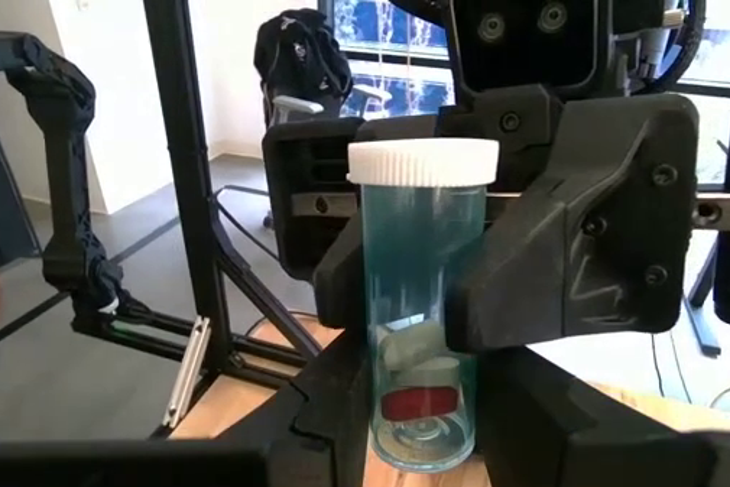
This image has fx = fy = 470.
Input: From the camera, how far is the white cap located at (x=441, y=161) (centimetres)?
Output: It's 7.8 centimetres away.
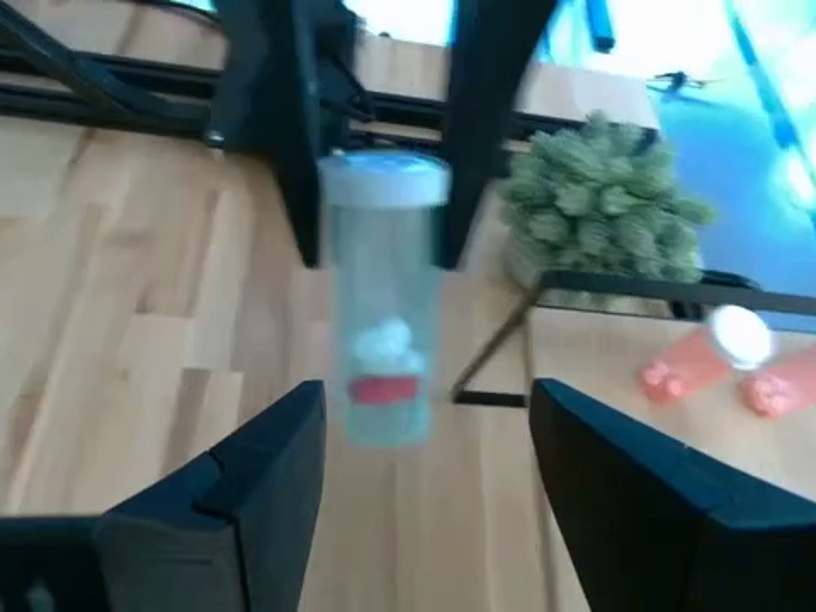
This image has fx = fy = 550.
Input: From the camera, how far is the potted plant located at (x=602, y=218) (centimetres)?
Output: It's 37.7 centimetres away.
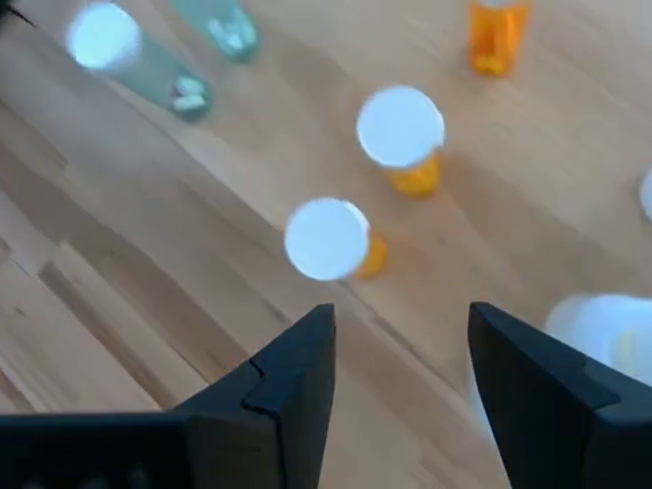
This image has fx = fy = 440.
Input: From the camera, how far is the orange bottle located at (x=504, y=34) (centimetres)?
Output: It's 16.7 centimetres away.
